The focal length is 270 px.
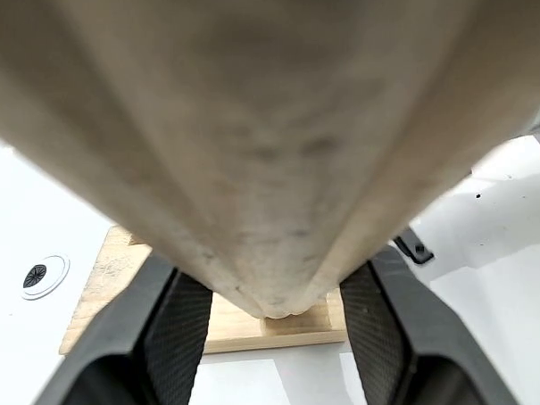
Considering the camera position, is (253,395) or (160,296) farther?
(253,395)

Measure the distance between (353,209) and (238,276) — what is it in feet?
0.117

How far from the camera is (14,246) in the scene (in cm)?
29.8

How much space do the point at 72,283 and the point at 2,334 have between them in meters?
0.069

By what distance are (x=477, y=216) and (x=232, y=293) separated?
26.1cm

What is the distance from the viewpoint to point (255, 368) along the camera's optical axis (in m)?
0.189

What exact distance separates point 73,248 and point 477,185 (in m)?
0.417

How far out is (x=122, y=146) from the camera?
3.9 centimetres

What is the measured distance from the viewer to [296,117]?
0.117ft

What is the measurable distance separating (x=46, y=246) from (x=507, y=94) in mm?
377

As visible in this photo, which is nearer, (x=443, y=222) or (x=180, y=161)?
(x=180, y=161)

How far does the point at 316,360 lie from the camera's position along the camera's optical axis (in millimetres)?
187

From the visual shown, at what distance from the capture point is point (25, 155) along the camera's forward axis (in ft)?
0.129

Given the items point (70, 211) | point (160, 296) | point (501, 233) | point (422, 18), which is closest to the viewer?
point (422, 18)

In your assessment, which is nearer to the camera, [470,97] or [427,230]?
[470,97]

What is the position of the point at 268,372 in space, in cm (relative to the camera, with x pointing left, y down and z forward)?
(0.1, 12.2, 18.6)

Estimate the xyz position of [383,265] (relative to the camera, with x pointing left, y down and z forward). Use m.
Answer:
(-0.028, 0.016, 0.066)

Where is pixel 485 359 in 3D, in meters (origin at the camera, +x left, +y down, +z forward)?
(-0.040, 0.029, 0.047)

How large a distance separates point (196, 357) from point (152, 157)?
59 millimetres

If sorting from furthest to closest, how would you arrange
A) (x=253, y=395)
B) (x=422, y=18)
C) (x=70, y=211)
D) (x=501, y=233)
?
(x=70, y=211), (x=501, y=233), (x=253, y=395), (x=422, y=18)

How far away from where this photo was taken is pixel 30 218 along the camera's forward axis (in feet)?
1.060

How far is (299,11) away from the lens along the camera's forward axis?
2.9cm

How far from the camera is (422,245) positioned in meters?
0.185
